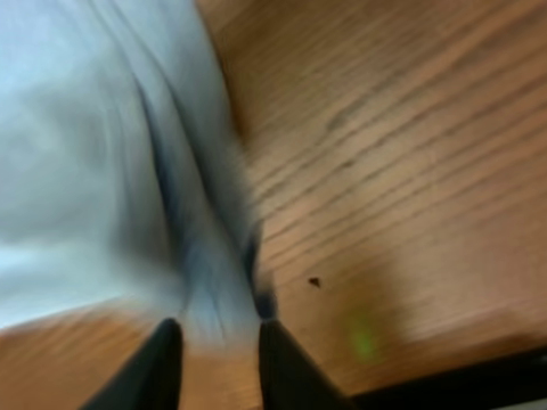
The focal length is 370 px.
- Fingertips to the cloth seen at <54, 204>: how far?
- Straight-line range from the fingertips to the cloth seen at <54, 204>: 0.113 m.
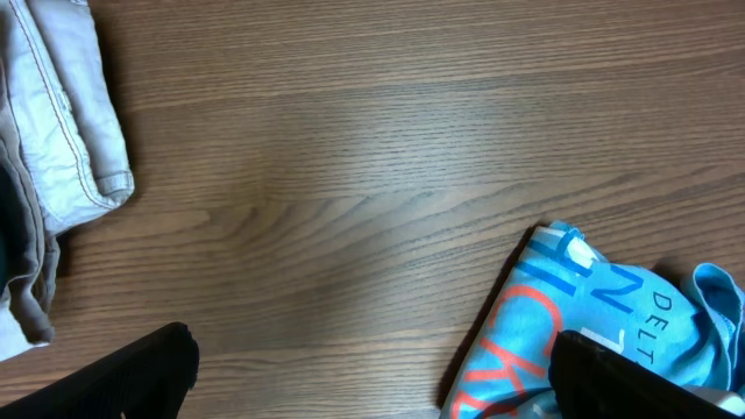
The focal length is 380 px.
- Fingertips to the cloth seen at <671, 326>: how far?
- Straight-line range from the fingertips to the cloth seen at <671, 326>: 0.304 m.
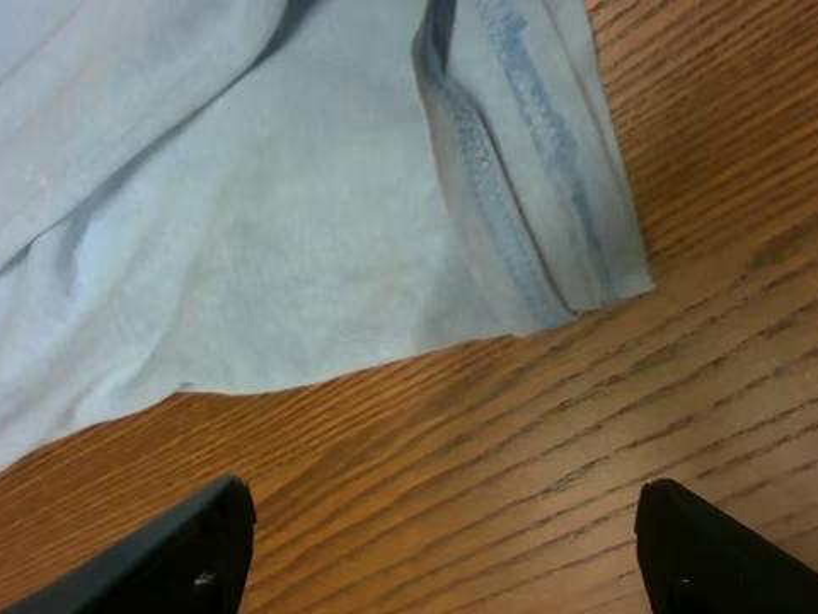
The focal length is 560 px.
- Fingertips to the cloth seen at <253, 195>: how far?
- Straight-line range from the fingertips to the cloth seen at <253, 195>: 0.118 m.
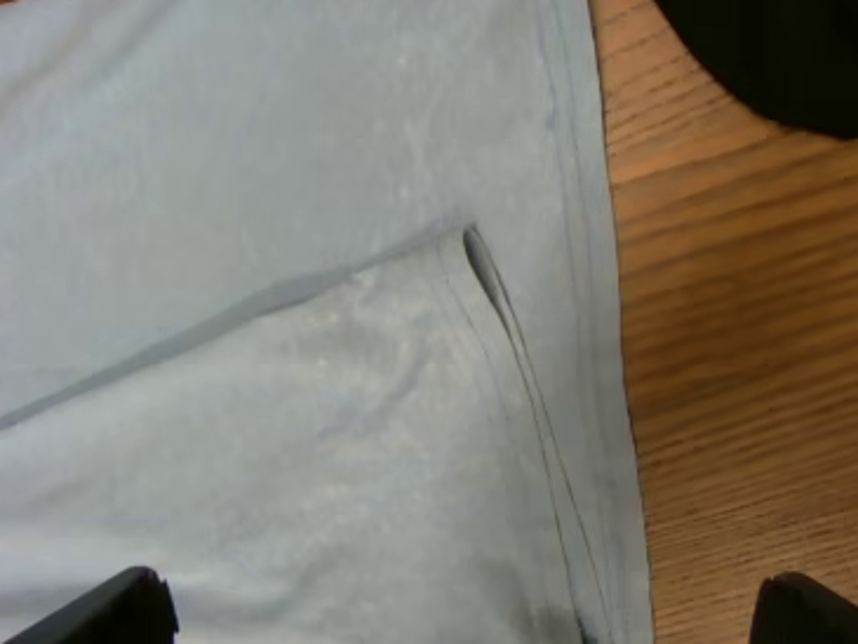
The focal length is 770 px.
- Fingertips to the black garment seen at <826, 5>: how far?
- Straight-line range from the fingertips to the black garment seen at <826, 5>: 0.194 m.
